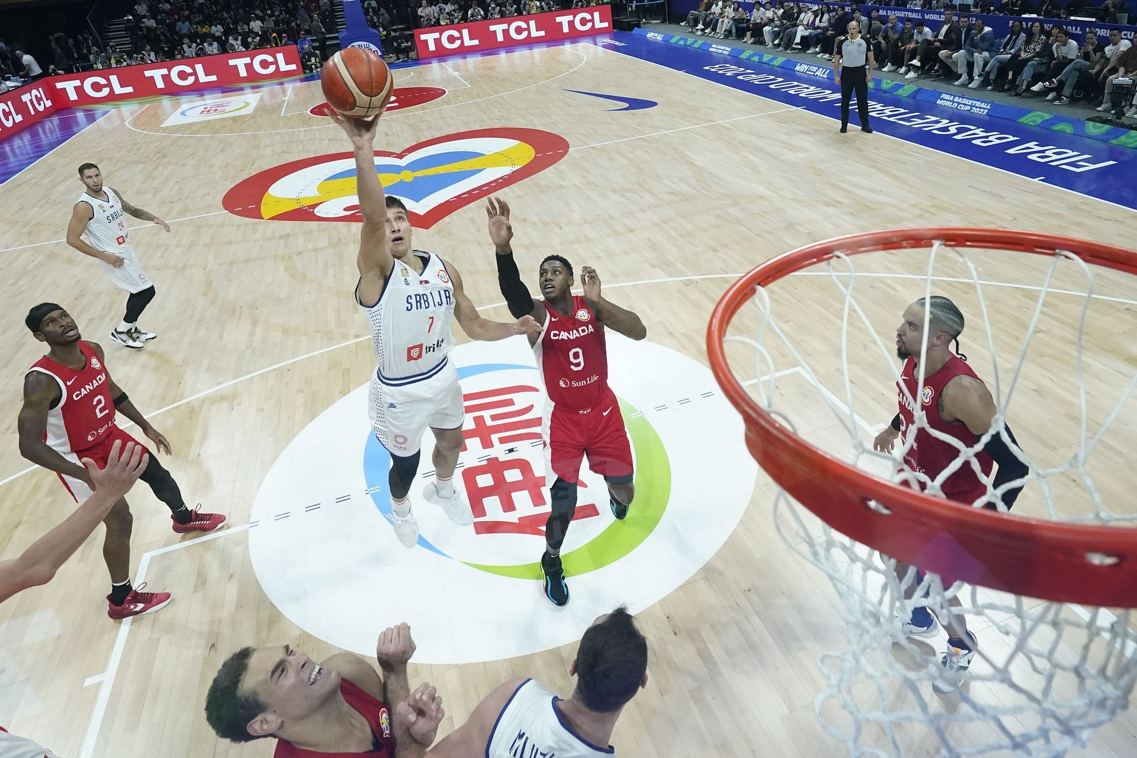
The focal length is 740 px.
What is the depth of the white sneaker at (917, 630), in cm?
354.9
